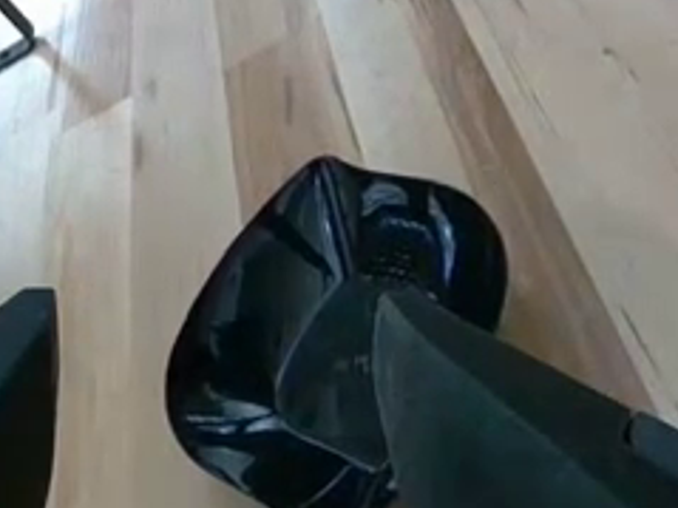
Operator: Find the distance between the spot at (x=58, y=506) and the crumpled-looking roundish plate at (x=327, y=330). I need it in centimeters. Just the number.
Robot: 9.6
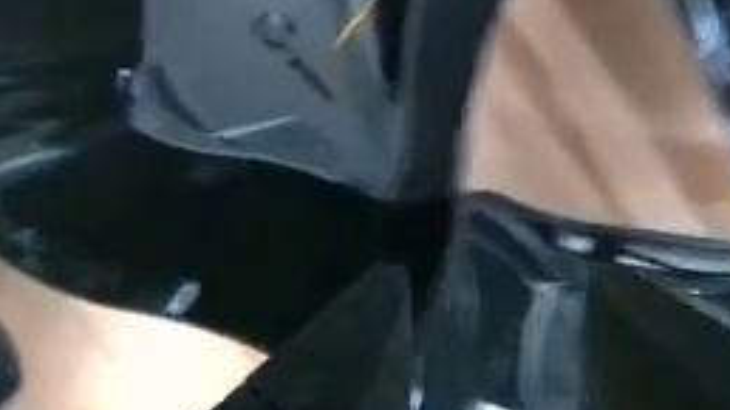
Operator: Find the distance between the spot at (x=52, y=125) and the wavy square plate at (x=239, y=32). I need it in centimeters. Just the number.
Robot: 3.5
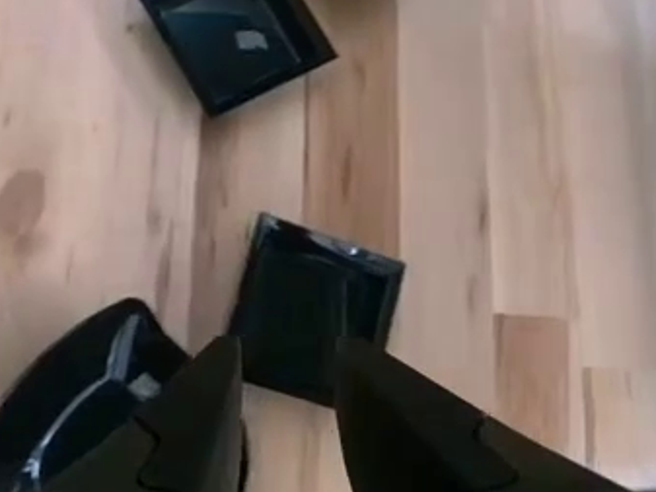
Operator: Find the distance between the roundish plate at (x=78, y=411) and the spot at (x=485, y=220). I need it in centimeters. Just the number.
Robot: 18.8
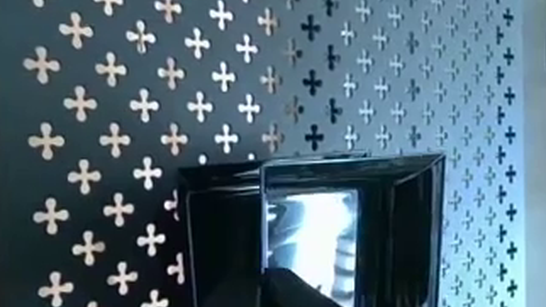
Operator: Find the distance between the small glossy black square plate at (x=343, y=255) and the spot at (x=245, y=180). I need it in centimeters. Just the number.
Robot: 3.8
